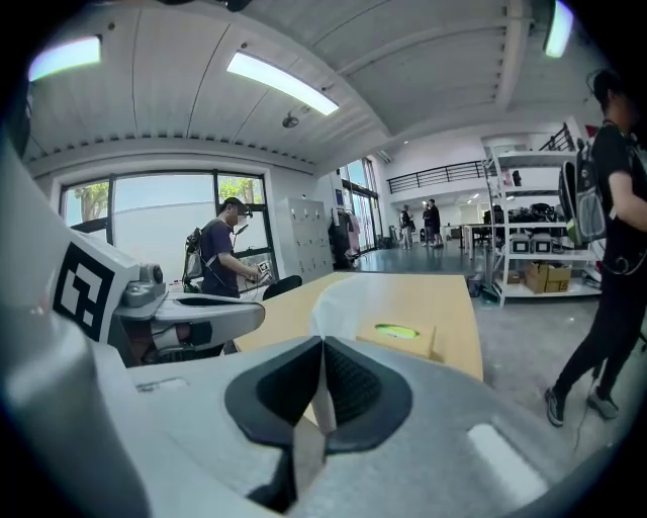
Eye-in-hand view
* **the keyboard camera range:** keyboard not found
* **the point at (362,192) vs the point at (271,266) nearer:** the point at (271,266)
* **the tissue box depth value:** 0.9 feet
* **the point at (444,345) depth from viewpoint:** 1.0 feet
